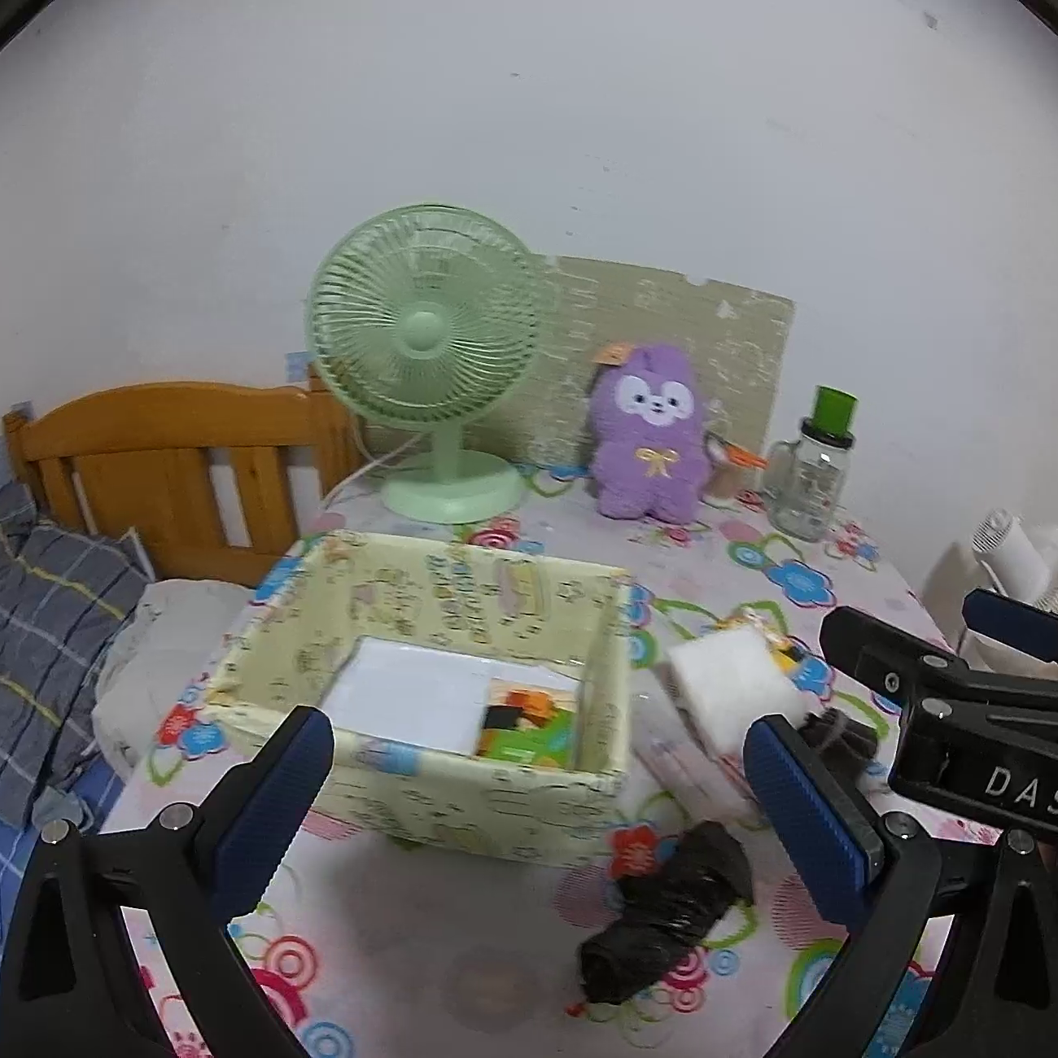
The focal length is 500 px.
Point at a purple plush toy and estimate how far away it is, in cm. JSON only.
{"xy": [653, 430], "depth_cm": 50.0}
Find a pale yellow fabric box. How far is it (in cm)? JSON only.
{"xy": [448, 618], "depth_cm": 31.1}
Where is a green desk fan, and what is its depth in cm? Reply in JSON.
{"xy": [432, 349], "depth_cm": 36.7}
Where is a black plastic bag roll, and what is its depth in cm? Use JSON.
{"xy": [659, 911], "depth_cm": 18.0}
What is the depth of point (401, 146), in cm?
42.1
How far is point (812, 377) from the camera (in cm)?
54.3
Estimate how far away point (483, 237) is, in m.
0.333
